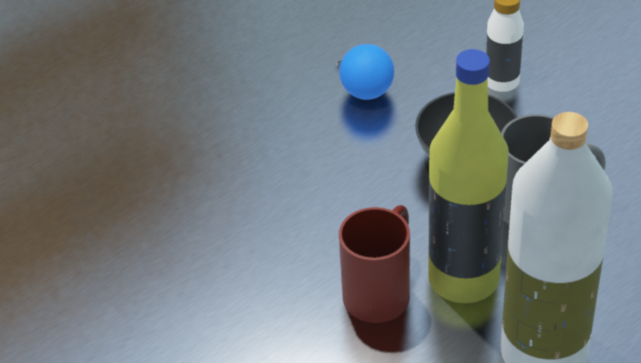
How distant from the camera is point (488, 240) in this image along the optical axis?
52.21 inches

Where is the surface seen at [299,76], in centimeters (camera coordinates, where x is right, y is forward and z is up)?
(-2.6, 165.6, 13.2)

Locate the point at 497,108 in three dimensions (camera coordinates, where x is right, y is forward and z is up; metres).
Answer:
(0.206, 1.541, 0.085)

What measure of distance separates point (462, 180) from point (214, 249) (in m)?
0.331

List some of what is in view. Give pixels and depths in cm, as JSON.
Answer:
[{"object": "ball", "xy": [366, 71], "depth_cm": 157.1}]

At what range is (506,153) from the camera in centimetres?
127.1

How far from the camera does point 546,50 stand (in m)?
1.667

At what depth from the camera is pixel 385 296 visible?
1346mm

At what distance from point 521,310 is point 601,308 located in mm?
161

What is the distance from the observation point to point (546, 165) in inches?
44.85

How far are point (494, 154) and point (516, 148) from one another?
0.710ft

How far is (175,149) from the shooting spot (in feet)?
5.164

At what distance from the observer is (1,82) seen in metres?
1.675

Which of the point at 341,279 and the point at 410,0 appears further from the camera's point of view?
the point at 410,0

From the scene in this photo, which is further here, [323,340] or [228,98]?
[228,98]

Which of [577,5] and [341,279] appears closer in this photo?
[341,279]

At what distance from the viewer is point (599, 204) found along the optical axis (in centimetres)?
115.0

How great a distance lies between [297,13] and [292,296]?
0.480 metres
